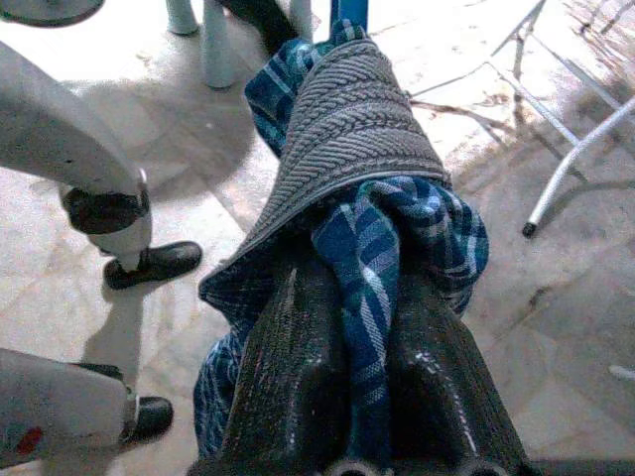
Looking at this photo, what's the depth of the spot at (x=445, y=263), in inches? Looks like 3.2 inches.
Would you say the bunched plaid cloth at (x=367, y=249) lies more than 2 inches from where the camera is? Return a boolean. true
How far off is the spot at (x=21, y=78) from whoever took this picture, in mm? The depth is 325 millimeters.
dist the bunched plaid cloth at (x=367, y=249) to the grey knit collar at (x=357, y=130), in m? 0.032 meters or so.
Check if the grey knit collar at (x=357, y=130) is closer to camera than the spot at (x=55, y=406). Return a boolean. true
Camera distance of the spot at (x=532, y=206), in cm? Approximately 103.5 centimeters.
